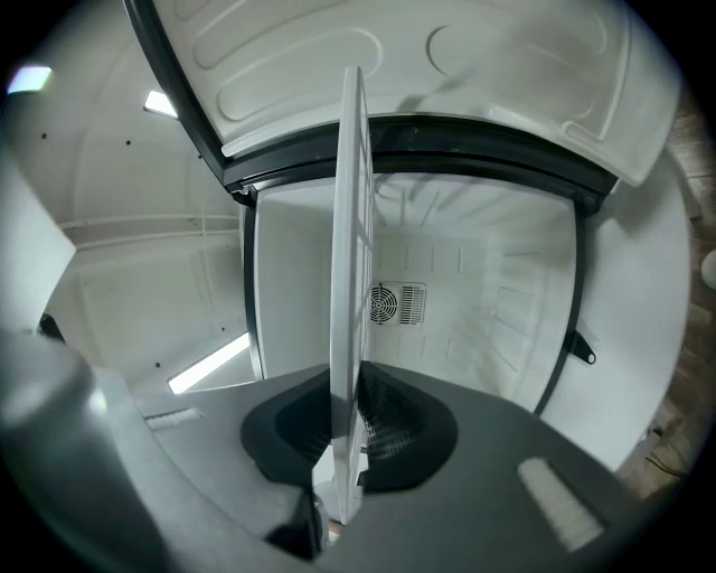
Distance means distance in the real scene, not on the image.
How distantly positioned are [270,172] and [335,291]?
161 millimetres

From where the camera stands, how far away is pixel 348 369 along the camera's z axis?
81 mm

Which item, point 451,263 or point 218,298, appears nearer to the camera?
point 451,263

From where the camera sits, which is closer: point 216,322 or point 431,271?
point 431,271

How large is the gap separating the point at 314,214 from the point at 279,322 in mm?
193

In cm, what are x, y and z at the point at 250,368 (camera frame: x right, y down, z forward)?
(-179.3, 143.1, 239.3)

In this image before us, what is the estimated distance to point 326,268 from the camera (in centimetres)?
39.4

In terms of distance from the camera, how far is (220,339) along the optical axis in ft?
6.582

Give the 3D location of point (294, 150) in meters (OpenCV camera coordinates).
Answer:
(-0.056, -0.121, 0.126)

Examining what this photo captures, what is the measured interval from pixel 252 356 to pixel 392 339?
0.292m

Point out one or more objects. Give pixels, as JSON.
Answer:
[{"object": "shelf", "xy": [352, 280]}]

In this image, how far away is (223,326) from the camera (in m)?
2.063

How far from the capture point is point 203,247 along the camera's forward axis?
1.677 m

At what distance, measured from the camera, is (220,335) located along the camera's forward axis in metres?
2.018

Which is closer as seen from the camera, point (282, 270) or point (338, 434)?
point (338, 434)

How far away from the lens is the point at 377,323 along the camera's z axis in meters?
0.382

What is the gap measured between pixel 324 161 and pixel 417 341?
1.271ft

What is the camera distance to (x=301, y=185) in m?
0.182
